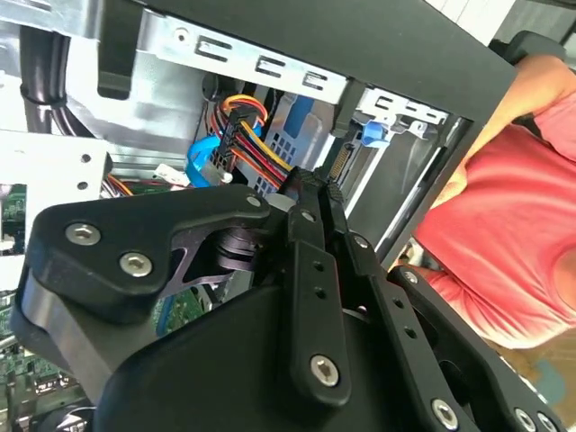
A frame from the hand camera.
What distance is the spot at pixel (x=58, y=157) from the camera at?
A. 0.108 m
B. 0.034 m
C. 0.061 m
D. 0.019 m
A. 0.108 m

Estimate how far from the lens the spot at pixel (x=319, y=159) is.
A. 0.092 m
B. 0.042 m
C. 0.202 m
C. 0.202 m

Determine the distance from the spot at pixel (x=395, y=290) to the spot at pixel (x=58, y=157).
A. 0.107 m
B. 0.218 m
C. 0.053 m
A. 0.107 m

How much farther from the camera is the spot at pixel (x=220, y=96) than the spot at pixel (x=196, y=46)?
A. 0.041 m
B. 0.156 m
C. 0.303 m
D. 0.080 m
B. 0.156 m

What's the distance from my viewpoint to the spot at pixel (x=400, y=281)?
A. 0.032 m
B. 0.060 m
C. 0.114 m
C. 0.114 m

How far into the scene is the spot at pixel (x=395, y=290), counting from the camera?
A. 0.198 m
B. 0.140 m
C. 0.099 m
C. 0.099 m

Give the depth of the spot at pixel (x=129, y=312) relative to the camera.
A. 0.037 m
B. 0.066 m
B. 0.066 m

